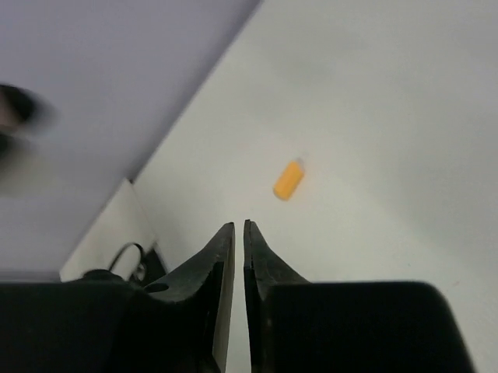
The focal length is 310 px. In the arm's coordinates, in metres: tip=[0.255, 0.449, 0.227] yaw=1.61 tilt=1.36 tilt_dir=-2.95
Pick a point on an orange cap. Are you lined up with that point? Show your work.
Orange cap: at (288, 179)
Spot straight below the gripper: (366, 278)
Error right in the image ~ -0.064 m
Error up in the image ~ 0.118 m
Image right, in the arm's axes = (cos(yaw), sin(yaw)) = (cos(1.61), sin(1.61)) = (-0.039, 0.999)
Image up, in the arm's axes = (-sin(yaw), cos(yaw)) = (-0.999, -0.039)
Move = error right * image right + error up * image up = -0.064 * (-0.039, 0.999) + 0.118 * (-0.999, -0.039) = (-0.115, -0.069) m
New position = tip + move = (0.255, 0.449) + (-0.115, -0.069) = (0.140, 0.380) m
Distance to move = sqrt((-0.115)**2 + (-0.069)**2) = 0.134 m
Lined up (within 0.02 m)? 0.134 >= 0.02, so no
